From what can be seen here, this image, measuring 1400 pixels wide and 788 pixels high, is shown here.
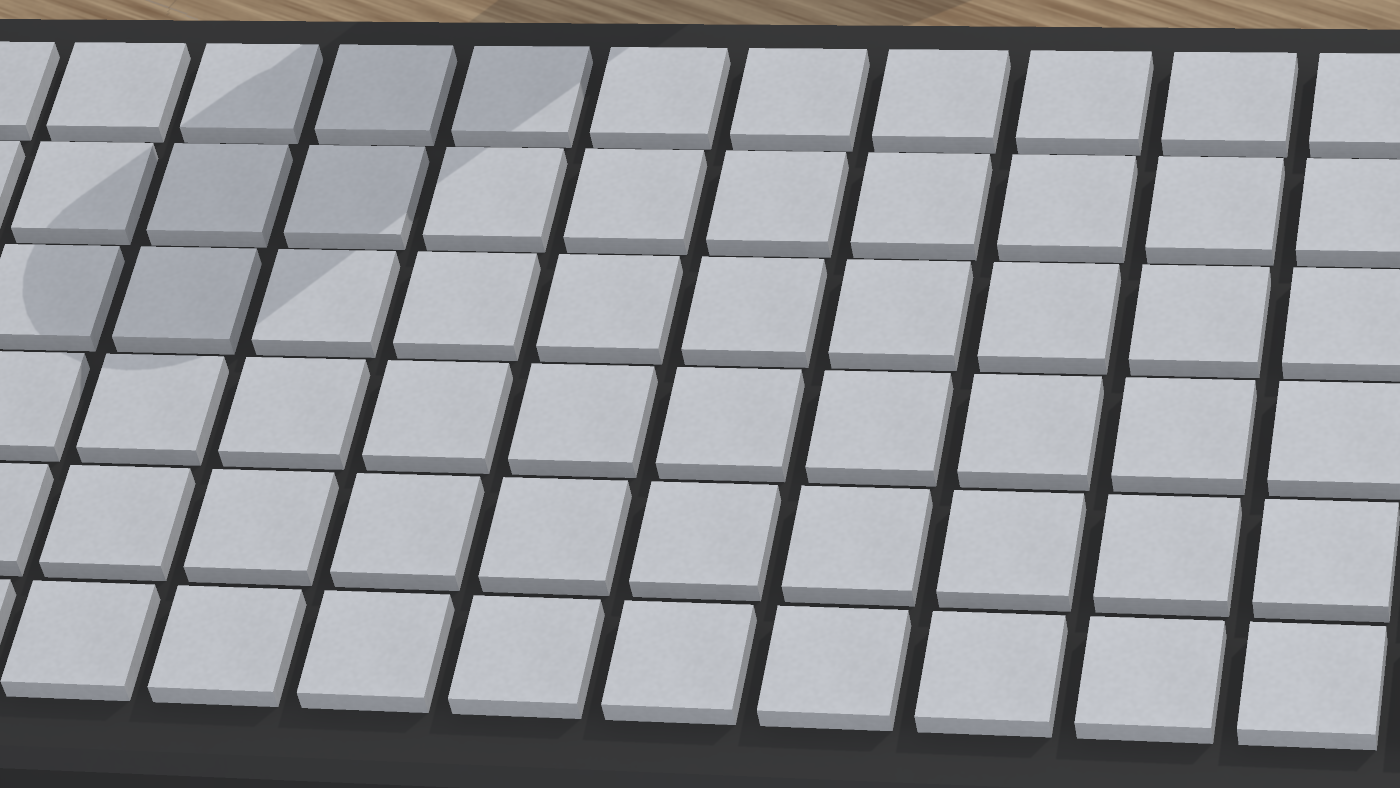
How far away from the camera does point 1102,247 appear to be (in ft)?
2.100

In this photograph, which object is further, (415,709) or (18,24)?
(18,24)

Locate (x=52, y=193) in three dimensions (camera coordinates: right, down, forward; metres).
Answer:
(-0.087, -0.027, 0.676)

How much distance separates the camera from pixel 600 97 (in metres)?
0.672

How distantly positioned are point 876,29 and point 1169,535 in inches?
4.00

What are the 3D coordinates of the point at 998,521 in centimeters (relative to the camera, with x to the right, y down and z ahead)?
(3.6, 1.5, 61.2)

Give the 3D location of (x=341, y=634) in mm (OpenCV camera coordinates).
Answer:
(-44, 29, 616)

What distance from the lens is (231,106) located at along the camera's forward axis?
68.2cm

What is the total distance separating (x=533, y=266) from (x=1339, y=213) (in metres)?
0.104

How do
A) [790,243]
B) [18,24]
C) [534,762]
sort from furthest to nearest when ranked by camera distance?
[18,24] → [790,243] → [534,762]

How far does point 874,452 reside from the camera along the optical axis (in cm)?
62.3

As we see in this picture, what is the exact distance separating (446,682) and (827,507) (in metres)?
0.051

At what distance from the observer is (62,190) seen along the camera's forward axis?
67.6cm

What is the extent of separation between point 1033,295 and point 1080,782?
0.075m

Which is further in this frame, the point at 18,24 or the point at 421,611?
the point at 18,24

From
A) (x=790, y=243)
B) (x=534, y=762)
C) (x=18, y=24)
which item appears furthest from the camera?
(x=18, y=24)

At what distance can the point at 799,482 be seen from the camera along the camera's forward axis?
0.625m

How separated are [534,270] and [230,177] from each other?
47 millimetres

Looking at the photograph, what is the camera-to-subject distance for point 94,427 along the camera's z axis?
2.119 feet

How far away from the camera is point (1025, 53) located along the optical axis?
0.669 metres

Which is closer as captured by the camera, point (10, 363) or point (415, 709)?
point (415, 709)

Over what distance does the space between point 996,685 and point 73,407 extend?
0.133 meters

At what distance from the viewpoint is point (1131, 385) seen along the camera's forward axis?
2.046 feet
